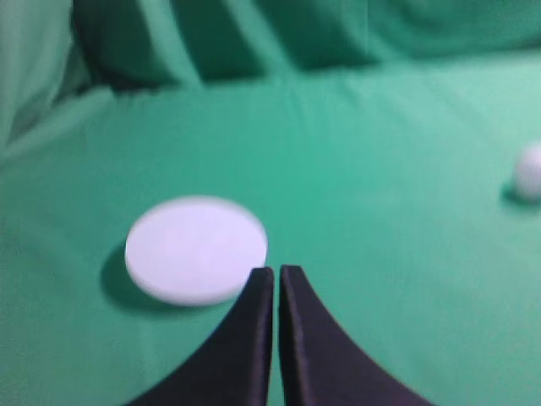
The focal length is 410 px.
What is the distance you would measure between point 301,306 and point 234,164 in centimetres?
39.3

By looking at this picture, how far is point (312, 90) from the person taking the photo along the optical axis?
0.66 meters

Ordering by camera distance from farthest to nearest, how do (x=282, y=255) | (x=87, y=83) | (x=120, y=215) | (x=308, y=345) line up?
1. (x=87, y=83)
2. (x=120, y=215)
3. (x=282, y=255)
4. (x=308, y=345)

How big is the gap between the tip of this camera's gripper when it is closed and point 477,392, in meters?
0.20

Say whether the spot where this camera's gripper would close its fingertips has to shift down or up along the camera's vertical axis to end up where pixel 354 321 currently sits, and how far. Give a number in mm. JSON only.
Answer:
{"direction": "down", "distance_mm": 62}

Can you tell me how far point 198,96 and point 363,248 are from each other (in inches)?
16.06

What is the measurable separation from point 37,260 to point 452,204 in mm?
376

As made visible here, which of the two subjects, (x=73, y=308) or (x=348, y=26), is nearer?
(x=73, y=308)

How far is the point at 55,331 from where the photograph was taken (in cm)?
29.4

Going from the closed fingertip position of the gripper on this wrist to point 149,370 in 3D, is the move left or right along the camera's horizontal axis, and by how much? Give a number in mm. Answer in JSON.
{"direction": "left", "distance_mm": 80}

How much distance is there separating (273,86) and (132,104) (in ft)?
0.73

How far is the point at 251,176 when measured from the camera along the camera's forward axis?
0.46 meters

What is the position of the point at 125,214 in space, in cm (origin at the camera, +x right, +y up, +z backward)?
(-14.2, -2.5, -40.7)

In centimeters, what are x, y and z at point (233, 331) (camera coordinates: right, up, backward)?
(-0.7, -2.8, -8.3)

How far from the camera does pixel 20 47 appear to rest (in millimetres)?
503

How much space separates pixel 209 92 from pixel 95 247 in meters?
0.37

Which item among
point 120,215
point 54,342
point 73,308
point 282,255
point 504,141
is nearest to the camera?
point 54,342

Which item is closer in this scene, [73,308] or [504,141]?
[73,308]

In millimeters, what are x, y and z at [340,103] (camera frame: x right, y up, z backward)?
(101, 124, -607)

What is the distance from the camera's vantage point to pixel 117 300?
12.46 inches

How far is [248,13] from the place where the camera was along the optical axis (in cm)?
67.2

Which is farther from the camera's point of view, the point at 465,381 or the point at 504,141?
the point at 504,141

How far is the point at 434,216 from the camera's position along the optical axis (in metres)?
0.39

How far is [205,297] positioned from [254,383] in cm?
25.6

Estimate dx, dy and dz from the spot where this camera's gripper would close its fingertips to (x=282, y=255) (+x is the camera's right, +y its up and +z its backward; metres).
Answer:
(0.008, -0.024, -0.231)

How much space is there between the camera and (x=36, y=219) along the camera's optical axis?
40.4 cm

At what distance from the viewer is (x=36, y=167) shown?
1.596 ft
